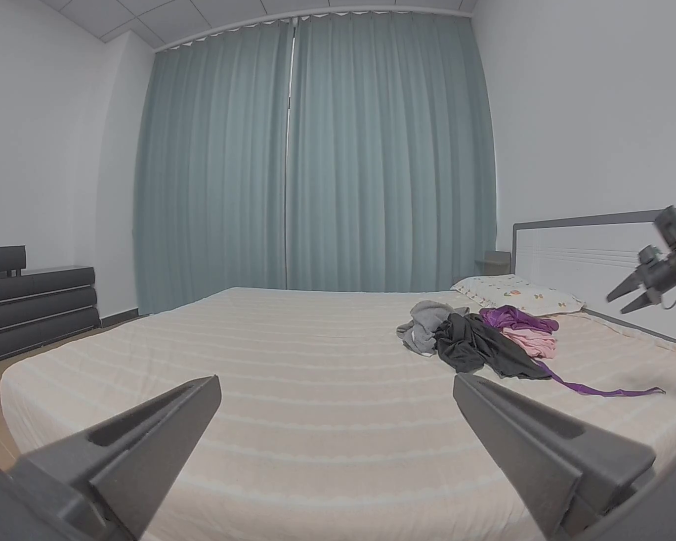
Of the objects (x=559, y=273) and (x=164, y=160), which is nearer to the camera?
(x=559, y=273)

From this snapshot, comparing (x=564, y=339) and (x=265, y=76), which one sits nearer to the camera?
(x=564, y=339)

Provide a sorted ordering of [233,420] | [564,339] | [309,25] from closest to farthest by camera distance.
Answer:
[233,420] → [564,339] → [309,25]

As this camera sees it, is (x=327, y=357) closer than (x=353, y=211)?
Yes

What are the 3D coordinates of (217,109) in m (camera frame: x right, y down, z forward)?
(-1.082, -1.427, 1.905)

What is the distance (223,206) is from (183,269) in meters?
0.69

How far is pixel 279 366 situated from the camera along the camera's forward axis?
2.102 ft

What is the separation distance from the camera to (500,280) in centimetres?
136.7

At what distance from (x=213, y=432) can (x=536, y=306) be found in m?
1.23

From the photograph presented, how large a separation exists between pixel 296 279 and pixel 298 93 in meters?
1.55

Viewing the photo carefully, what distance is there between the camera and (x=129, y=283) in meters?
2.12

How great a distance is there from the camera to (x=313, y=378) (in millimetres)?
587

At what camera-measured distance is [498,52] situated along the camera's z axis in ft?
4.45

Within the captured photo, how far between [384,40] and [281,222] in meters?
1.84

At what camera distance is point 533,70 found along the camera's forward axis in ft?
3.46

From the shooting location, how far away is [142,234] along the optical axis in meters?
2.10

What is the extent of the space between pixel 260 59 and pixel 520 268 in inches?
106.72

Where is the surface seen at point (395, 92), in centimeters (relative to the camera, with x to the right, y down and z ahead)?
(46.9, -143.6, 176.6)

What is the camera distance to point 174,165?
2.00m

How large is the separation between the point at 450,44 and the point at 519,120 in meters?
1.06

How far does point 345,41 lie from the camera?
1.74 metres

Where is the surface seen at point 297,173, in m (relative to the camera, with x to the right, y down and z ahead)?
(-0.318, -0.763, 1.916)

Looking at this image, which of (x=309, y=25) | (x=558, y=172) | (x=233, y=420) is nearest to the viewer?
(x=233, y=420)
